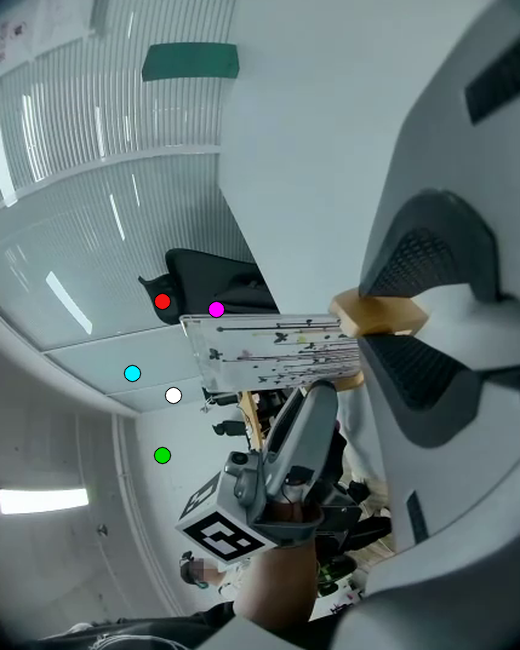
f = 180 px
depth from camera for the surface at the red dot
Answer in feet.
2.9 ft
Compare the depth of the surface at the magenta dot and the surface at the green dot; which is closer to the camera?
the surface at the magenta dot
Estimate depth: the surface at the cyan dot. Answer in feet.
5.9 ft
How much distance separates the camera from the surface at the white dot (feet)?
8.7 ft
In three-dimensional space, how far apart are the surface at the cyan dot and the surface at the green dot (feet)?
6.7 ft
